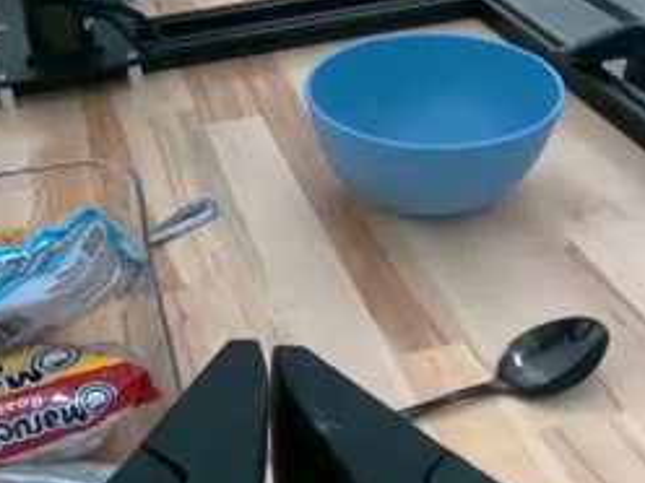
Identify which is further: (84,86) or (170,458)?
(84,86)

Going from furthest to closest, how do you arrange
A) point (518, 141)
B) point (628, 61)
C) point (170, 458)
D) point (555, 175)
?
point (628, 61) → point (555, 175) → point (518, 141) → point (170, 458)

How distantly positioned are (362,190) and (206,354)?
143mm

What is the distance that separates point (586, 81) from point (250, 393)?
60.7cm

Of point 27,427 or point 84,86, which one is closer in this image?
point 27,427

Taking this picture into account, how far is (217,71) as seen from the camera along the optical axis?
705 mm

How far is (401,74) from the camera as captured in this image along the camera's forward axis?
1.905 ft

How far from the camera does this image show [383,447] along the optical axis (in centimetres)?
7.6

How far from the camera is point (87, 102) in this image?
0.67m

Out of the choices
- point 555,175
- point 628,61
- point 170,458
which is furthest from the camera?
point 628,61

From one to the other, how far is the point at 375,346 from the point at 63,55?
1.305 ft

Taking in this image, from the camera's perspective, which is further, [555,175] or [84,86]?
[84,86]

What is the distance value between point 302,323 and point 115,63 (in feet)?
1.09

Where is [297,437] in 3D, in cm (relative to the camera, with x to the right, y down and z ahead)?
(-0.3, 1.9, 8.5)

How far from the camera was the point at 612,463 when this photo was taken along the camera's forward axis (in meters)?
0.39

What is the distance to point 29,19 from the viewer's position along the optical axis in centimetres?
66.2

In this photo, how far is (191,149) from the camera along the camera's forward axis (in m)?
0.60

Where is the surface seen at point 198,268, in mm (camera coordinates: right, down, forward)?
(-74, 16, 493)

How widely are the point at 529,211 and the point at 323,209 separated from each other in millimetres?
124

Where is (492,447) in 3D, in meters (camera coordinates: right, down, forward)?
(0.074, 0.092, 0.394)

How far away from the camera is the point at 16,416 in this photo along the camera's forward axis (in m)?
0.30

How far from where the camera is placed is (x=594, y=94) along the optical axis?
0.64 meters

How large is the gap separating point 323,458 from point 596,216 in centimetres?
48.8
